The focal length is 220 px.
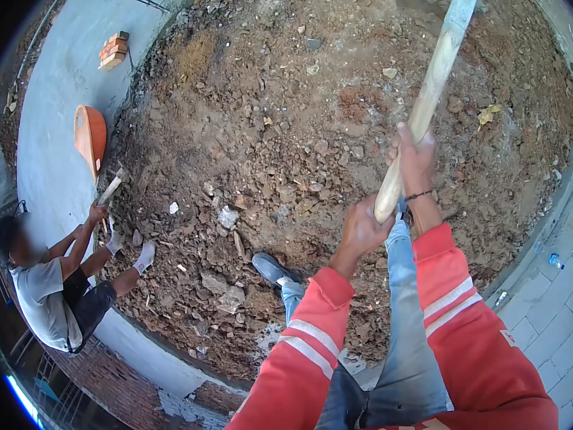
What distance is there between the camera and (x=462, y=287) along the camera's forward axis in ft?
0.769

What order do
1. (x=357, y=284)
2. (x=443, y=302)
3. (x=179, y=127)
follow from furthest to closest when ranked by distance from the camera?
(x=357, y=284) > (x=179, y=127) > (x=443, y=302)

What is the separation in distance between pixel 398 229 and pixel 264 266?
629mm

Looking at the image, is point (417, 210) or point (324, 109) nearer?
point (417, 210)

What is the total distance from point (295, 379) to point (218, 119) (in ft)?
3.073

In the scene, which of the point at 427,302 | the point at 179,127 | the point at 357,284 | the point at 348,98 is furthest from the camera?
the point at 357,284

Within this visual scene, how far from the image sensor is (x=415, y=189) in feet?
0.959

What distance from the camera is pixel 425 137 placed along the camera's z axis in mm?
291

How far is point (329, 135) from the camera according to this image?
0.806m

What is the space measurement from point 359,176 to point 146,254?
1239 millimetres

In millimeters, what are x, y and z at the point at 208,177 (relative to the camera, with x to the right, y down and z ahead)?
(-362, -173, 958)

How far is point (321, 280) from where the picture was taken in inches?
13.50

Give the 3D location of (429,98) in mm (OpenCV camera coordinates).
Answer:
(225, -189, 261)

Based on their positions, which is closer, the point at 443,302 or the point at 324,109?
the point at 443,302

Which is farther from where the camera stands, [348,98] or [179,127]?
[179,127]

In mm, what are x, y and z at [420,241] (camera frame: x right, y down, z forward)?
(208, 42, 296)

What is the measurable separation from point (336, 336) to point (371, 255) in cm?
76.6

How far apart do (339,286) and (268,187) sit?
0.624m

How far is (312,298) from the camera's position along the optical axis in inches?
13.56

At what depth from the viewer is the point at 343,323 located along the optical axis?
32.2cm

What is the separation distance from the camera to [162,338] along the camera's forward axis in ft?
5.731

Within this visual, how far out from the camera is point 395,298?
1.799 ft

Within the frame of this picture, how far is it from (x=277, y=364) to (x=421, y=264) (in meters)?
0.263
